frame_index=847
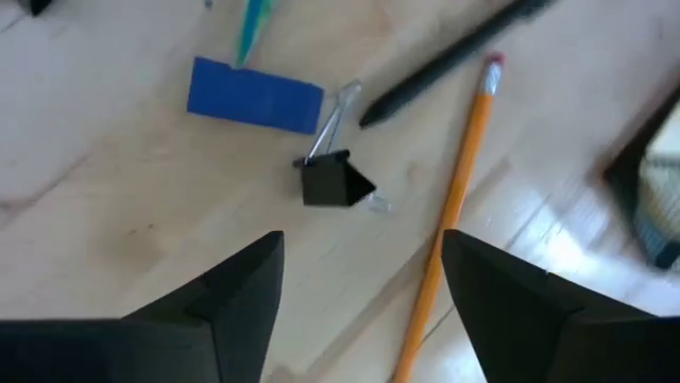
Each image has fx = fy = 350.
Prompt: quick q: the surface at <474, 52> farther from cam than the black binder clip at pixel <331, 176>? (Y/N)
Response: Y

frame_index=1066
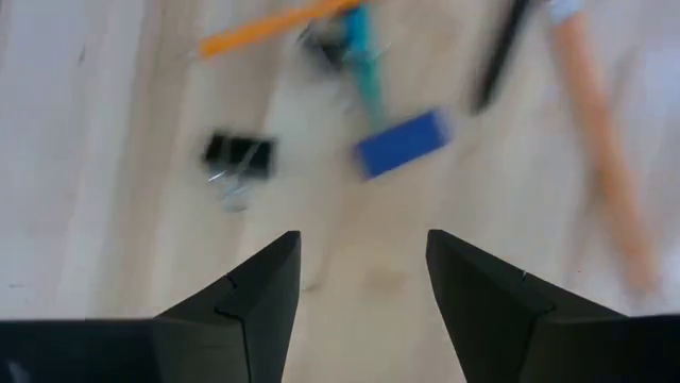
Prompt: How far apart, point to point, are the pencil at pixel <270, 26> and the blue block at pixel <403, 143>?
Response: 8.5 centimeters

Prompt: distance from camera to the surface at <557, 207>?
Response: 19.0 centimeters

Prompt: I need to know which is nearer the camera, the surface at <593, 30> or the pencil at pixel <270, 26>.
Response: the pencil at pixel <270, 26>

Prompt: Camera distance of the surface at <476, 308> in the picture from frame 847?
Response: 8.7 centimeters

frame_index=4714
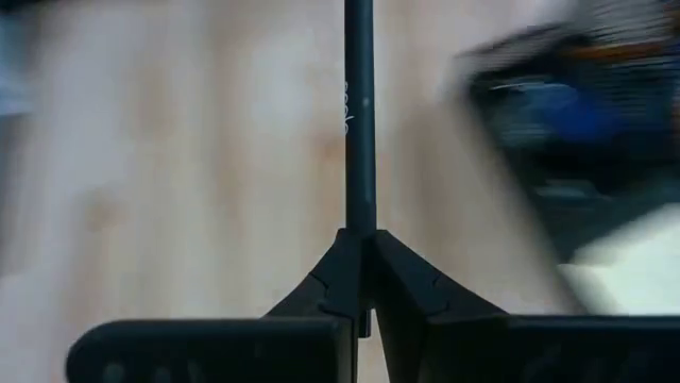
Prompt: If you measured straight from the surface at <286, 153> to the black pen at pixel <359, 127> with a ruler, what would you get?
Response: 14.3 centimeters

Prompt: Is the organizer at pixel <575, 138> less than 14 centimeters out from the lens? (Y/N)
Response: N

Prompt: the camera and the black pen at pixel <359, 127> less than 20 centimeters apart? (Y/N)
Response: Y

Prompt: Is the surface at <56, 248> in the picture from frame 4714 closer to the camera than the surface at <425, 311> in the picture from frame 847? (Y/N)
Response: N

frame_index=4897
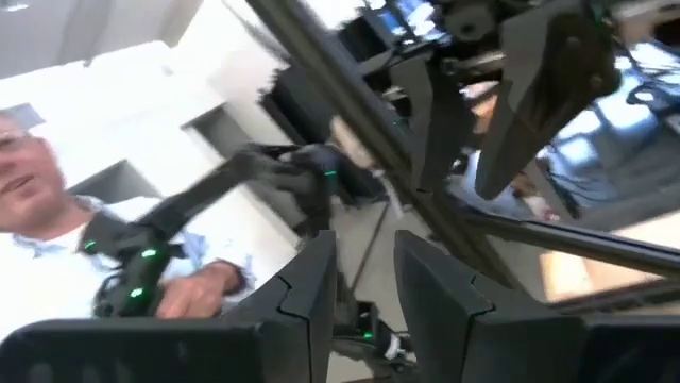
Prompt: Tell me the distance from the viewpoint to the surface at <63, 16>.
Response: 279.6 centimeters

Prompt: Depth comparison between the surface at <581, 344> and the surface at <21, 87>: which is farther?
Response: the surface at <21, 87>

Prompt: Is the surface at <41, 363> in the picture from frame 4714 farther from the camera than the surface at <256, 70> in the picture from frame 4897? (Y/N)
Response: N

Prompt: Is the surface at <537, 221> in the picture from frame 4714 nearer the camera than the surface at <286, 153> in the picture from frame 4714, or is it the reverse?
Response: the surface at <537, 221> in the picture from frame 4714

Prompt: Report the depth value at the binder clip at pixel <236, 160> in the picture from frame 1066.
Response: 17.0 centimeters

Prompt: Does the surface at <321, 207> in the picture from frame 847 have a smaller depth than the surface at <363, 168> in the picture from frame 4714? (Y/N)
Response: N

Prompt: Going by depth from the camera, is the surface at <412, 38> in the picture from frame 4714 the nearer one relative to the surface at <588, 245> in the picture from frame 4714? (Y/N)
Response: N

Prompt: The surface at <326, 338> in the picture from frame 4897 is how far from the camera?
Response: 8.2 centimeters

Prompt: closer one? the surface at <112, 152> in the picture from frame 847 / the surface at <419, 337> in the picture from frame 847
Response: the surface at <112, 152> in the picture from frame 847

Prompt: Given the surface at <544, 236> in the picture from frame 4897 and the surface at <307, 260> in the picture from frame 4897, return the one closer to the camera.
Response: the surface at <307, 260> in the picture from frame 4897

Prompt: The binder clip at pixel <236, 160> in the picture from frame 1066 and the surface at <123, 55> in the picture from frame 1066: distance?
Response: 7.8 centimeters

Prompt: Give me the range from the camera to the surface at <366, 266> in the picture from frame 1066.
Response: 18.6 centimeters

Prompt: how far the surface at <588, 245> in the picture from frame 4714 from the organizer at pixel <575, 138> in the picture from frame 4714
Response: 5.5 centimeters

